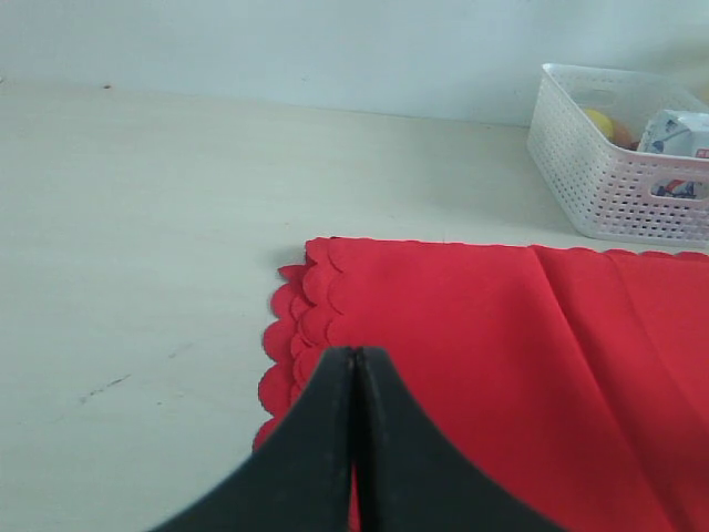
the surface at (217, 303) distance from viewpoint - 37.1 cm
the surface at (198, 19) distance from viewpoint - 60.4 cm
the surface at (152, 269) distance from viewpoint - 39.1 cm
the surface at (387, 49) distance from viewpoint - 62.8 cm
the surface at (288, 243) distance from viewpoint - 43.5 cm
the surface at (468, 257) distance from viewpoint - 41.6 cm
